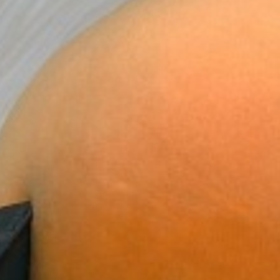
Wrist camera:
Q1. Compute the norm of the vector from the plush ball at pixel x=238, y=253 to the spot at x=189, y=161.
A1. 1.5 centimeters

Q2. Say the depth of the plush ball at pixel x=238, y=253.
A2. 7.6 centimeters

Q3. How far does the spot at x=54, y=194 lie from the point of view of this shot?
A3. 8.7 centimeters

